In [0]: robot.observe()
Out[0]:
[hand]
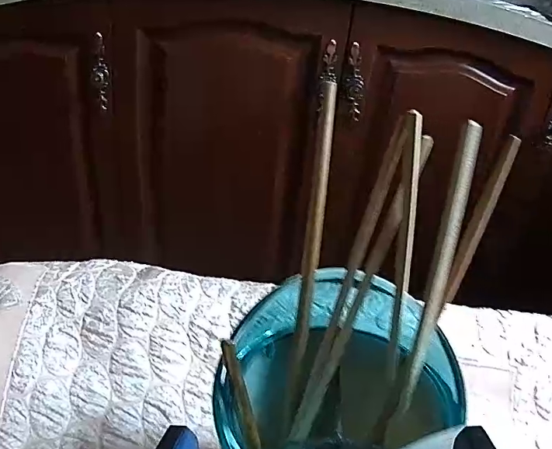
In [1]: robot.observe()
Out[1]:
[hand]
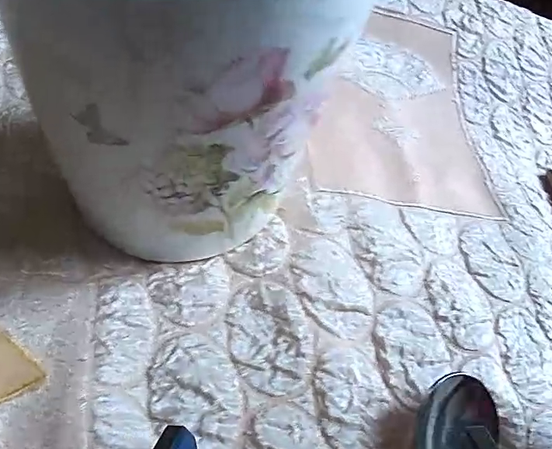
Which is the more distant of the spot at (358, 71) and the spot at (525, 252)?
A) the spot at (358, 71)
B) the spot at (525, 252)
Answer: A) the spot at (358, 71)
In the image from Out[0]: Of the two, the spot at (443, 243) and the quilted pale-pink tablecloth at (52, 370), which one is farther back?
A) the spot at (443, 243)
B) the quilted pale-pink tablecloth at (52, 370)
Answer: B) the quilted pale-pink tablecloth at (52, 370)
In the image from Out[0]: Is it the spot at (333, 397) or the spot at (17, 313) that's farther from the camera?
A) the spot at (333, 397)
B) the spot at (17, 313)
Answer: B) the spot at (17, 313)
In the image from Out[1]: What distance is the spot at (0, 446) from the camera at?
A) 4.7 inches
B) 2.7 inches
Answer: A) 4.7 inches
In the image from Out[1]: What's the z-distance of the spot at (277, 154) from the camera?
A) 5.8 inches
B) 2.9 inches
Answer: A) 5.8 inches
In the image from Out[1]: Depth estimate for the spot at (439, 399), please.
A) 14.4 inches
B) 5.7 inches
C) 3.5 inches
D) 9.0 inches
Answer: B) 5.7 inches
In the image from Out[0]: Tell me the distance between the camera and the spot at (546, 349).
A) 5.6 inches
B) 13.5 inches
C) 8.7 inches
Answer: B) 13.5 inches
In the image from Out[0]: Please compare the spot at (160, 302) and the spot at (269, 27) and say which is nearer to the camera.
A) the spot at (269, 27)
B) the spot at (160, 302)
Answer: B) the spot at (160, 302)
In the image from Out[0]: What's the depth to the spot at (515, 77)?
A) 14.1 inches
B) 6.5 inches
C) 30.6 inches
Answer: C) 30.6 inches
